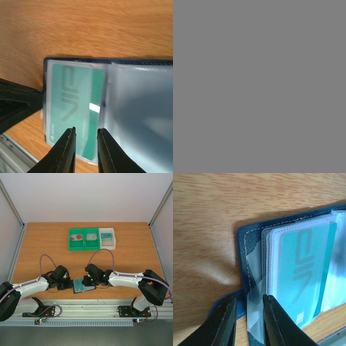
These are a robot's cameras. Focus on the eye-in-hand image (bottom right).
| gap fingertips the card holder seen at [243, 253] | 1.2 inches. |
